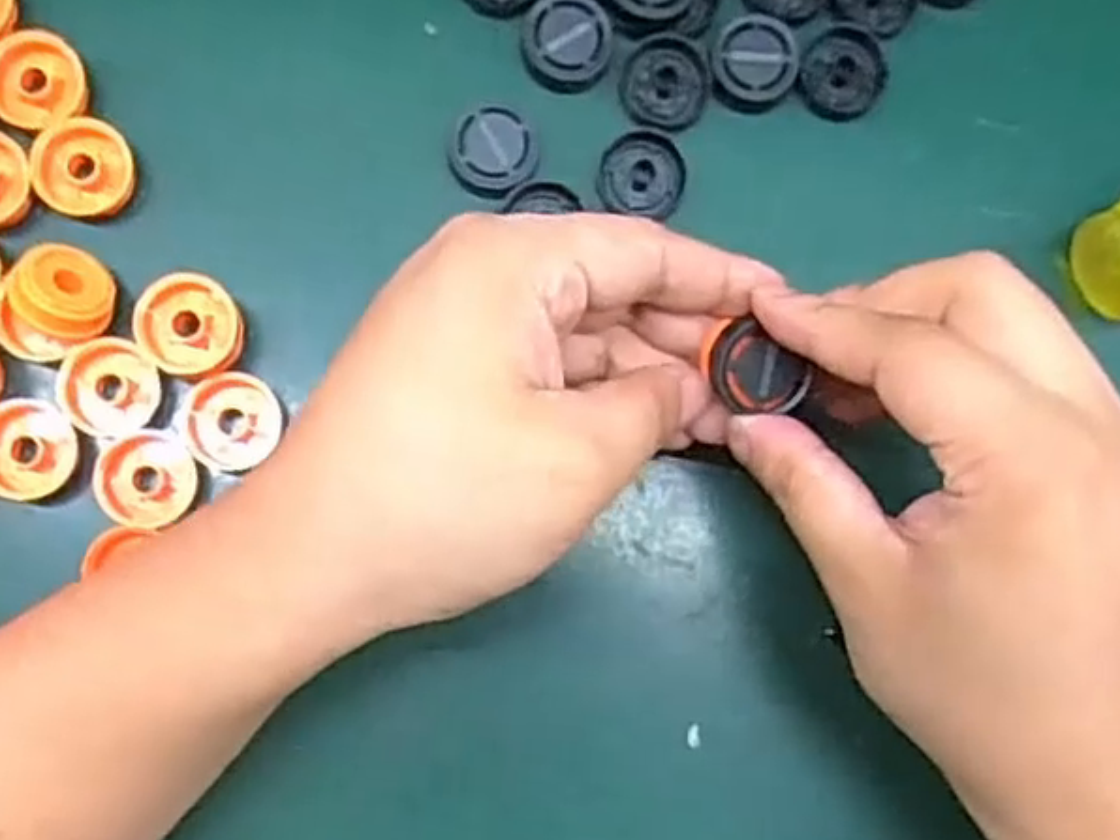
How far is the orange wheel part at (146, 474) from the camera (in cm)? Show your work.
Edge pixels: (91, 480), (200, 480)
Physical span ≈ 2.9 cm
Span in pixels = 200 - 91 = 109 px
Focal length ≈ 1160 px
Distance = focal length × physical span / span in pixels = 1160 × 2.9 / 109 = 30.9 cm
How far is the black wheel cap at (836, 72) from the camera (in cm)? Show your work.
Edge pixels: (841, 24), (841, 121)
Physical span ≈ 2.9 cm
Span in pixels = 121 - 24 = 97 px
Distance = focal length × physical span / span in pixels = 1160 × 2.9 / 97 = 34.7 cm
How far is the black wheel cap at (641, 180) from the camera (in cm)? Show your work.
Edge pixels: (641, 128), (641, 217)
Physical span ≈ 2.5 cm
Span in pixels = 217 - 128 = 89 px
Distance = focal length × physical span / span in pixels = 1160 × 2.5 / 89 = 32.6 cm
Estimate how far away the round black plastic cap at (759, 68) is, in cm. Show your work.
Edge pixels: (753, 13), (753, 112)
Physical span ≈ 2.8 cm
Span in pixels = 112 - 13 = 99 px
Distance = focal length × physical span / span in pixels = 1160 × 2.8 / 99 = 32.8 cm
